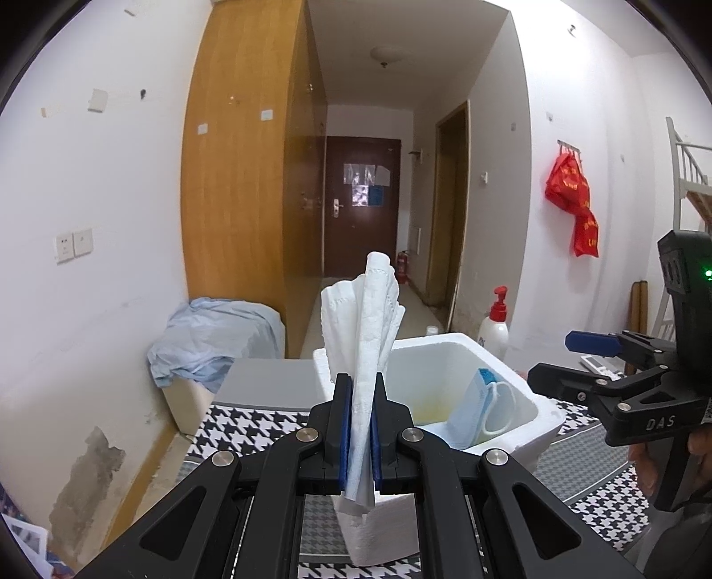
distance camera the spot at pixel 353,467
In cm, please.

8.6 centimeters

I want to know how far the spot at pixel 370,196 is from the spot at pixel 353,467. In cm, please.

385.6 centimeters

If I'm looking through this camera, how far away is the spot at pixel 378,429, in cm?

8.4 centimeters

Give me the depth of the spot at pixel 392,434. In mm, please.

82 millimeters

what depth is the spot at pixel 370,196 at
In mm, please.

3580 millimeters

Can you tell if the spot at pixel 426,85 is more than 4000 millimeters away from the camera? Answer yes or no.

No

